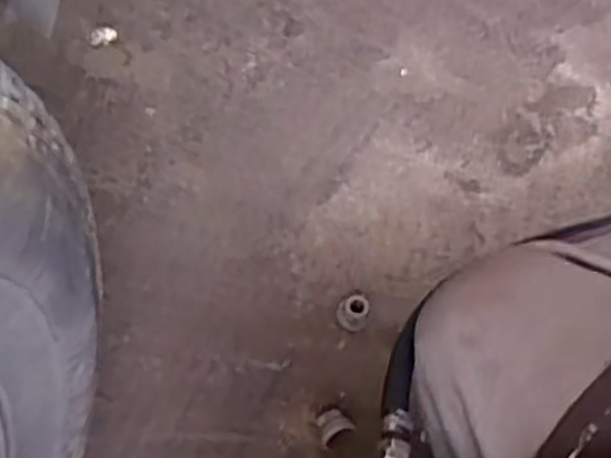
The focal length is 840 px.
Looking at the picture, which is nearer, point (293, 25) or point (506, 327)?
point (506, 327)

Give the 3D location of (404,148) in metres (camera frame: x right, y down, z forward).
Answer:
(0.104, -0.085, 0.884)

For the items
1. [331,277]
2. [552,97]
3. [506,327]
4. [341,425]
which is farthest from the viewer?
[552,97]

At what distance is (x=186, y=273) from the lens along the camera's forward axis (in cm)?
78.7

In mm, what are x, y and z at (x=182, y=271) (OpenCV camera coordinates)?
(-114, 39, 789)

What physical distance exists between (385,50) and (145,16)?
0.271m

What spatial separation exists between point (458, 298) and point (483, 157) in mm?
429

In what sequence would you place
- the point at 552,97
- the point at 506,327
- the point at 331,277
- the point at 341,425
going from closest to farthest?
the point at 506,327 → the point at 341,425 → the point at 331,277 → the point at 552,97

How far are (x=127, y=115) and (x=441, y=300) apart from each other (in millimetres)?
500

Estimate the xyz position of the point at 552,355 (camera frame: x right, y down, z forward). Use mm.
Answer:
(128, 66, 434)

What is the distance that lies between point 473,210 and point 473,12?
0.267m

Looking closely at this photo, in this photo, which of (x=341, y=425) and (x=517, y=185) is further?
(x=517, y=185)

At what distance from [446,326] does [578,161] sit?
478 mm

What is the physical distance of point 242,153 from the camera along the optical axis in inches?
34.34

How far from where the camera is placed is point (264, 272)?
31.55 inches

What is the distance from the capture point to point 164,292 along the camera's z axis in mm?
774

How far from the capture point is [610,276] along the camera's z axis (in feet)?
1.542

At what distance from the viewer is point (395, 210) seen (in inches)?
33.76

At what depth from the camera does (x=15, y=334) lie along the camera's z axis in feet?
1.212

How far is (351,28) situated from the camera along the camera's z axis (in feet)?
3.151

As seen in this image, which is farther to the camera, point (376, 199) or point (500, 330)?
point (376, 199)

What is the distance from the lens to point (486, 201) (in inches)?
33.78

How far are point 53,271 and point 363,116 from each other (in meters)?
0.574
